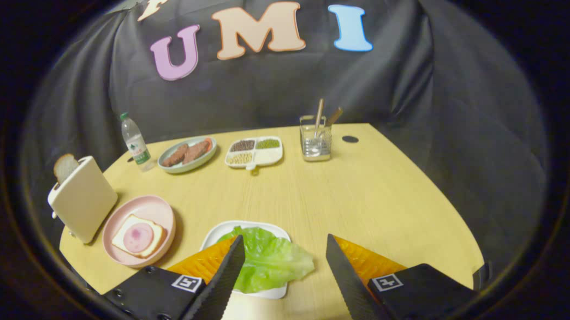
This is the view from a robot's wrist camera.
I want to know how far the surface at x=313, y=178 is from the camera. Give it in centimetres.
42.8 centimeters.

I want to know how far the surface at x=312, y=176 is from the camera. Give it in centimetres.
43.8 centimeters.

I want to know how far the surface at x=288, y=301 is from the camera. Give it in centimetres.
17.0 centimeters.

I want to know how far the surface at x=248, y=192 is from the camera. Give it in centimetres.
39.6 centimeters.

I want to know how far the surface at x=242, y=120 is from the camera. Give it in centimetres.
81.5 centimeters.

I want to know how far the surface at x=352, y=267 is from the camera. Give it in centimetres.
8.1 centimeters.

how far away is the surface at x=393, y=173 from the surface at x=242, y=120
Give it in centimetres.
68.4 centimeters.

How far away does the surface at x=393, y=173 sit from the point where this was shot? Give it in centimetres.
41.8 centimeters.

